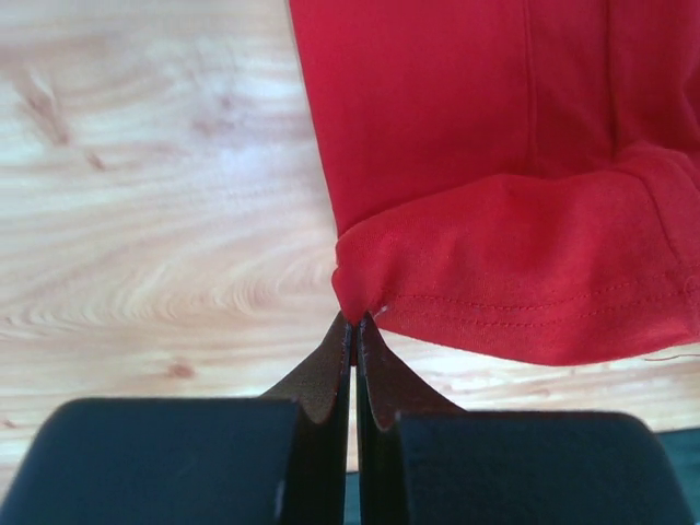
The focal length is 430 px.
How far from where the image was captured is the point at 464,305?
0.148 metres

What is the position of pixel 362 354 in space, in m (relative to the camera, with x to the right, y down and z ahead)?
(0.001, 0.021, 0.103)

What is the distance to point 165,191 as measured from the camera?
23.5 centimetres

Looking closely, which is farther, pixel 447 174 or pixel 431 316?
pixel 447 174

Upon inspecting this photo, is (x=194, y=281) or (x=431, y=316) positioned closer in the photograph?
(x=431, y=316)

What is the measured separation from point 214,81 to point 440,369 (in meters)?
0.228

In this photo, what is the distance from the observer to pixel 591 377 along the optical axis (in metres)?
0.313

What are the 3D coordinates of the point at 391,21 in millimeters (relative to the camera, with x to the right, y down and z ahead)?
(16, -117, 203)

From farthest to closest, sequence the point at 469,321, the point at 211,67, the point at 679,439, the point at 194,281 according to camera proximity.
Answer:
the point at 679,439
the point at 194,281
the point at 211,67
the point at 469,321

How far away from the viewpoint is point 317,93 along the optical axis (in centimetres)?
21.6

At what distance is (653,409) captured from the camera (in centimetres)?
33.1

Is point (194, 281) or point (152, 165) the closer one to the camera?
point (152, 165)

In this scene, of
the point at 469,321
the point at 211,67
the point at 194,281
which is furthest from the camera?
the point at 194,281

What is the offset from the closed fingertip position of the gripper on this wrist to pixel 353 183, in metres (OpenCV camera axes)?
(-0.001, -0.066, 0.085)

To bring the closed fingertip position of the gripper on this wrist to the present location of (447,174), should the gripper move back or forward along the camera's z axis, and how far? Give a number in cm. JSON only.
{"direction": "forward", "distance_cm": 8.4}

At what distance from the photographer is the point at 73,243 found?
0.801ft

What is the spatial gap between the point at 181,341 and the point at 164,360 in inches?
0.76

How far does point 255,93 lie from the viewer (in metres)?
0.217

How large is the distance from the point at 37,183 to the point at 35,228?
0.027 meters

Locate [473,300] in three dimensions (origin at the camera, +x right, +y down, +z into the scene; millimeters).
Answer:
(40, 12, 147)

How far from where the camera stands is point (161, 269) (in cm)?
25.5

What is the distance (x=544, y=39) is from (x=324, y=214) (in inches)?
5.70

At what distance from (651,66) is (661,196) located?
0.323ft

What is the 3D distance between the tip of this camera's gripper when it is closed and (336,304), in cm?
12.5

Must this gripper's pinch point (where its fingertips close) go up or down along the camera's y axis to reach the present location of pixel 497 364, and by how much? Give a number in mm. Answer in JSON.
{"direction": "down", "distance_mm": 50}

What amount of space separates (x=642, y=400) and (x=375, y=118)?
0.975 feet

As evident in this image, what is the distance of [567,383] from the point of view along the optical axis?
0.313 metres
